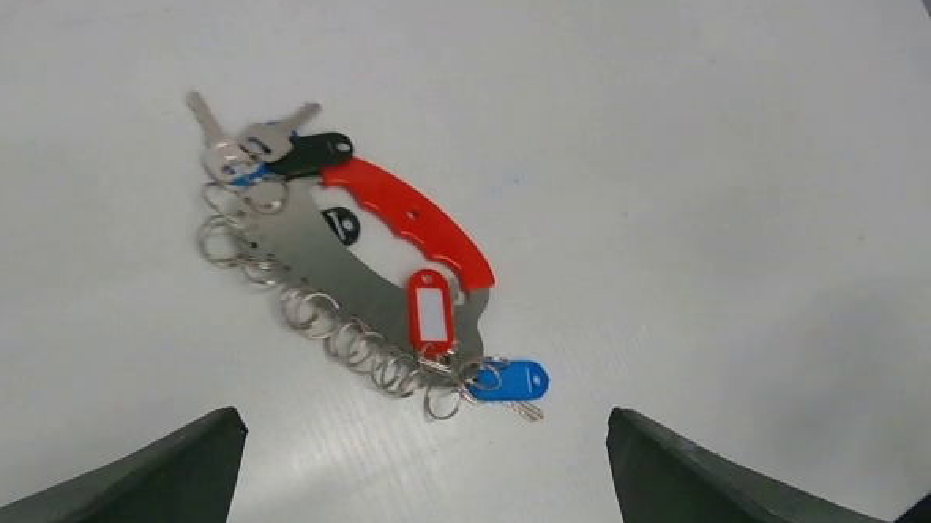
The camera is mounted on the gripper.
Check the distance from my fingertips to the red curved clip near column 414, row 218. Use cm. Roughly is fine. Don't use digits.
Twenty-one centimetres
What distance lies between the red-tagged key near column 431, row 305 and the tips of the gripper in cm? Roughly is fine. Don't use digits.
Eighteen centimetres
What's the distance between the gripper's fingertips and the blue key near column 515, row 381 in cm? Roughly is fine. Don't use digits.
Nineteen centimetres
